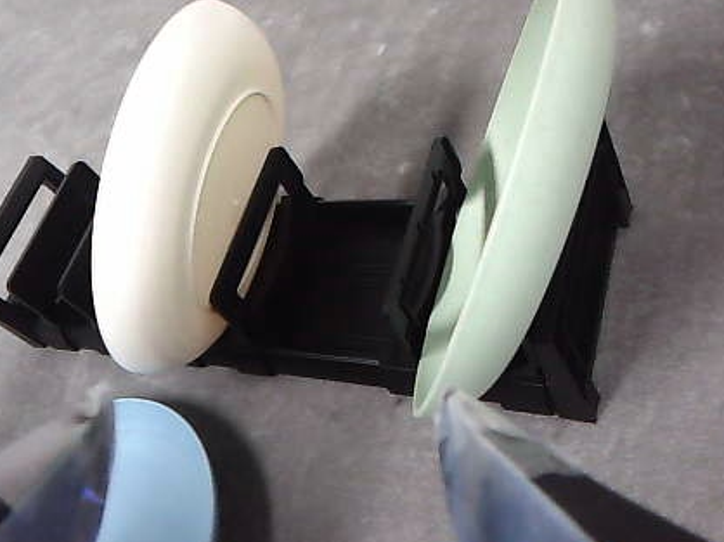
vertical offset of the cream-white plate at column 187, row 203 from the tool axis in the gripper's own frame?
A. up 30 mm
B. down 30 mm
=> B
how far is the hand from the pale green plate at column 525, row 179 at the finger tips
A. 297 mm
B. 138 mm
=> B
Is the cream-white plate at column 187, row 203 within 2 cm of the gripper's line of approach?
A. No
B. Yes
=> A
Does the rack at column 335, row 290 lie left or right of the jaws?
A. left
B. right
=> B
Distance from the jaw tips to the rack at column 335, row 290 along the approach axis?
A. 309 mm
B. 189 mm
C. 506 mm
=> A
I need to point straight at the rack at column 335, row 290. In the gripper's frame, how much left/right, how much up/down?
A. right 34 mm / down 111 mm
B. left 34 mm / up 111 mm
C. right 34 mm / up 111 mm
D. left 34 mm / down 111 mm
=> A
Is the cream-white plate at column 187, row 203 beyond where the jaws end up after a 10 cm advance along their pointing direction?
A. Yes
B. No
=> A
